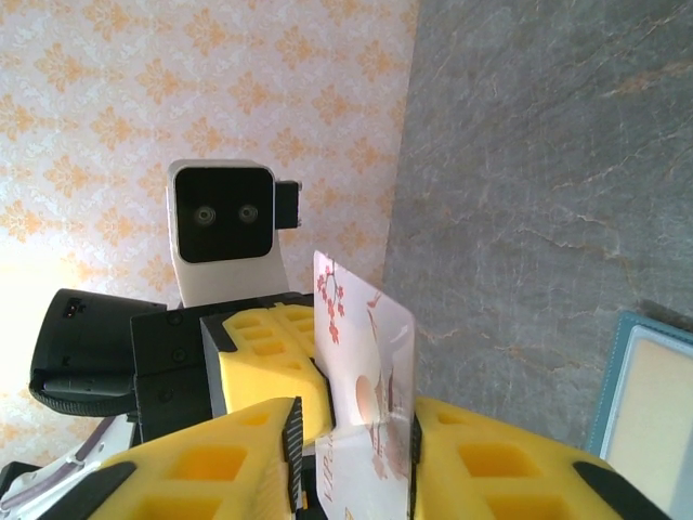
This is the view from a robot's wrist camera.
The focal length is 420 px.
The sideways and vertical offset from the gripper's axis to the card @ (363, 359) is 0.00 m to the right and 0.01 m up.
